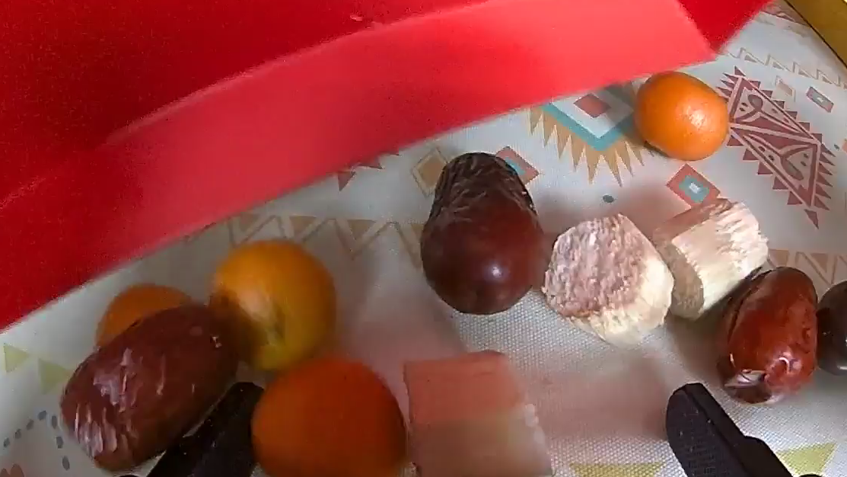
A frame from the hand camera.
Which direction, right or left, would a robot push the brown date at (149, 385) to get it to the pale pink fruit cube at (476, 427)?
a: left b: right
b
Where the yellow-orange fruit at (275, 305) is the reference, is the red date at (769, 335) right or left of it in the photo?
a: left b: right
b
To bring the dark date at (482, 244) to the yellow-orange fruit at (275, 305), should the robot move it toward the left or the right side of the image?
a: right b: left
b
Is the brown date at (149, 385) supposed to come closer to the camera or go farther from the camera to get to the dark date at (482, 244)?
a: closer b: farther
b
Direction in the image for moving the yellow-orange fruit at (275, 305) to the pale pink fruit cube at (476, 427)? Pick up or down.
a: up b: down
b
